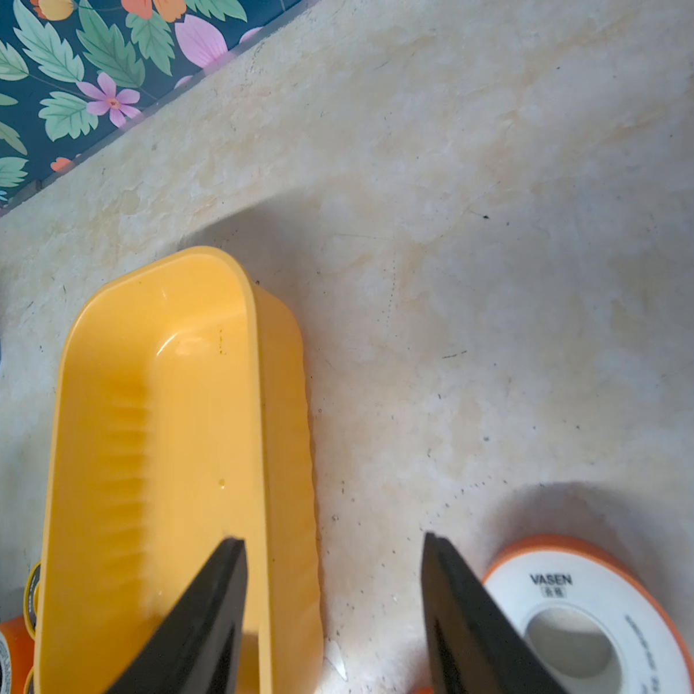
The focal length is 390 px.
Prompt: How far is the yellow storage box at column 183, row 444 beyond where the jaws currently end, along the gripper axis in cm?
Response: 15.1

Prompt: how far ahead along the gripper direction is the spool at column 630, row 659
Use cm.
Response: 1.3

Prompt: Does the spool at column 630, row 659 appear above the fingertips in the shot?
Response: no

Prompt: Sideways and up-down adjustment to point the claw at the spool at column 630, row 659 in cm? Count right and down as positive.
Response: [10.9, 6.7]

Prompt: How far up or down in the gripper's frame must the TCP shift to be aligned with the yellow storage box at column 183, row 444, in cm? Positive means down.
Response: 9.6

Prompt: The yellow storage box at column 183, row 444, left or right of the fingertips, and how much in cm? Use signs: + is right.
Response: -9.6

